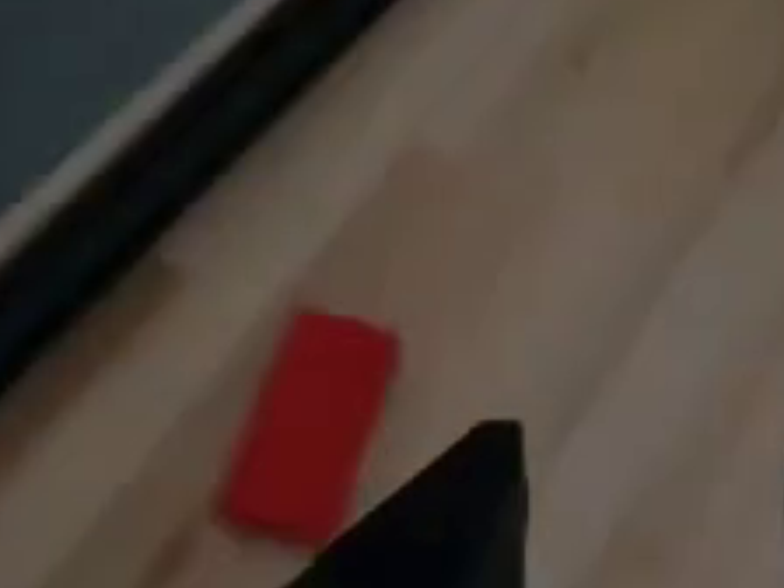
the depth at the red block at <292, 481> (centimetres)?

The depth is 28.8 centimetres.

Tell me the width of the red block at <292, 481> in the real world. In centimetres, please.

About 3.0 centimetres.

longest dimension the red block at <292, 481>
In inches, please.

2.4 inches end to end.

